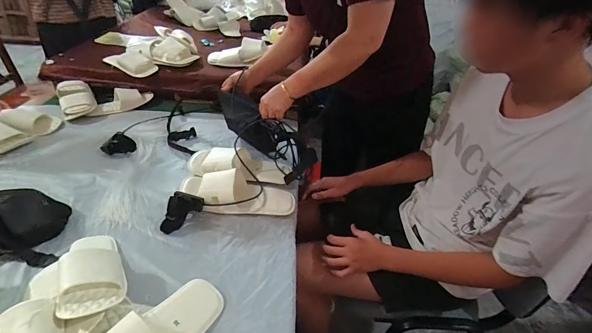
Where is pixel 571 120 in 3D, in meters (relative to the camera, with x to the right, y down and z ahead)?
(0.436, -0.073, 0.506)

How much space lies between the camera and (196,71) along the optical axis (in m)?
1.19

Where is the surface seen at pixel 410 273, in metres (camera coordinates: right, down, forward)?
(0.251, 0.235, 0.705)

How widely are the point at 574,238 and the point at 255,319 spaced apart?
54.9 centimetres

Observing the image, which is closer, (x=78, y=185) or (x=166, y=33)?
(x=78, y=185)

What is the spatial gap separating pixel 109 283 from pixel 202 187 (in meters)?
0.29

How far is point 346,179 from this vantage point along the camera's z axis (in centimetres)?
90.5

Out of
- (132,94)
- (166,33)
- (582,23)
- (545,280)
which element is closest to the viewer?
(582,23)

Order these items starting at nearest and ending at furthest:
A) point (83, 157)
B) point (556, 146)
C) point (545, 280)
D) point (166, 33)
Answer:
point (556, 146), point (545, 280), point (83, 157), point (166, 33)

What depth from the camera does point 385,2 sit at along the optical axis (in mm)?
637

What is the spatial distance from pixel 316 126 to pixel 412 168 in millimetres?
439

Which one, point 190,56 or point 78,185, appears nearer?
point 78,185

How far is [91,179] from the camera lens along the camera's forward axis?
2.602 ft

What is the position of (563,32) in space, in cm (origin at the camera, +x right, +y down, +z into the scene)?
(37.0, -18.5, 44.1)

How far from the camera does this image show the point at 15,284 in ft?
1.89

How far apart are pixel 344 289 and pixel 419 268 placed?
0.630 ft

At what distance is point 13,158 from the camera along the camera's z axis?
2.709ft

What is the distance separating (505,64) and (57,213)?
93.4cm

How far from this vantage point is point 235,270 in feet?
2.10

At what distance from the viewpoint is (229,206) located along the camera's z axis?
0.75 m

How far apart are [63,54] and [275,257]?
1111mm

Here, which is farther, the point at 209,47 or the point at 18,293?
the point at 209,47

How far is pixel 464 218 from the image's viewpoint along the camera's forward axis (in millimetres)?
723
